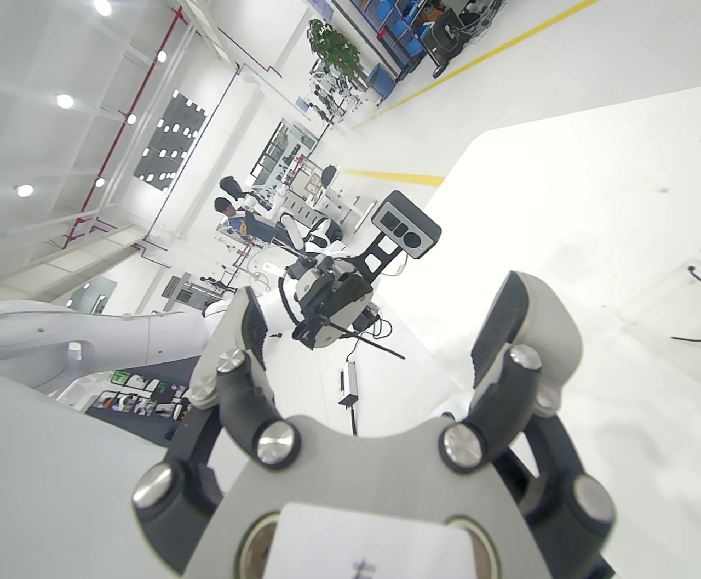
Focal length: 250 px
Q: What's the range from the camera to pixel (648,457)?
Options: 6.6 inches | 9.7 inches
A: 9.7 inches
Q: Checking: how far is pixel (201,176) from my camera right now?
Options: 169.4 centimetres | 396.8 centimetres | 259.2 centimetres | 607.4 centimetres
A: 607.4 centimetres
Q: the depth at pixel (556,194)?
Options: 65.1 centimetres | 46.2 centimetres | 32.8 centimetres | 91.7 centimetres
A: 46.2 centimetres
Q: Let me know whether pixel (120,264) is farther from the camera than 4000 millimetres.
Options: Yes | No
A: Yes
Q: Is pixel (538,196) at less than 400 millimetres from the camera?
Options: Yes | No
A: No
